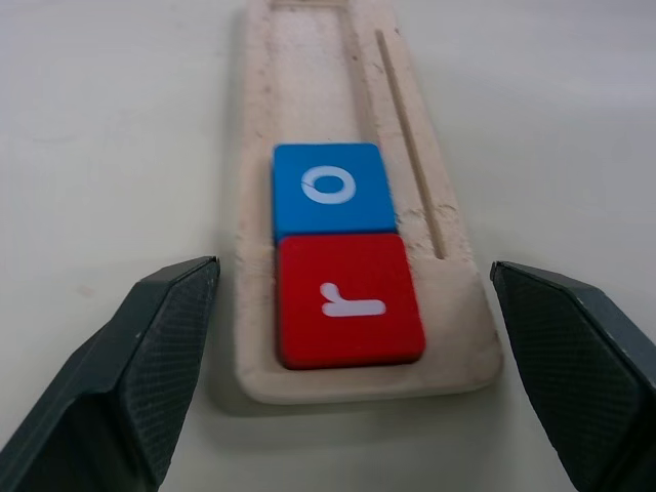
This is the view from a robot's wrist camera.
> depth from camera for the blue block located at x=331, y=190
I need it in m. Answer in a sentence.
From the viewpoint of this photo, the blue block located at x=331, y=190 is 0.103 metres away.
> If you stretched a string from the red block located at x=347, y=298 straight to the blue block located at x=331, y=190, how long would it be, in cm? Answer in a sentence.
Measured in 3D, the distance from the red block located at x=347, y=298 to the blue block located at x=331, y=190 is 3.0 centimetres.
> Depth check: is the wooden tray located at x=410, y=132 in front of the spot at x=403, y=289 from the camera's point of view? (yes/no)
no
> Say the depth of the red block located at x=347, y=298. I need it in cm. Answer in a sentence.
The red block located at x=347, y=298 sits 8.8 centimetres from the camera.
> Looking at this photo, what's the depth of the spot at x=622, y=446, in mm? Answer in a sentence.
The camera is separated from the spot at x=622, y=446 by 60 millimetres.
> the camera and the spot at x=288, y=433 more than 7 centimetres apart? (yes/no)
yes
